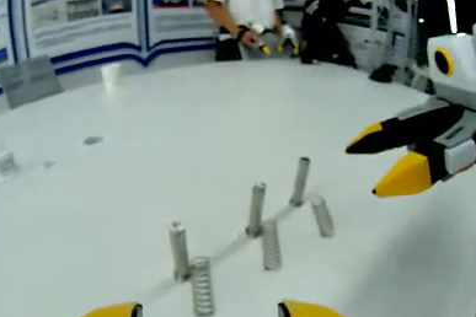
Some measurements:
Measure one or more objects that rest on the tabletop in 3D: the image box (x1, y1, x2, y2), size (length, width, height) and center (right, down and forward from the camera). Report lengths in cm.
- metal peg: [169, 222, 191, 281]; [1.3, 0.9, 5.7]; [-4.4, 7.5, 18.8] cm

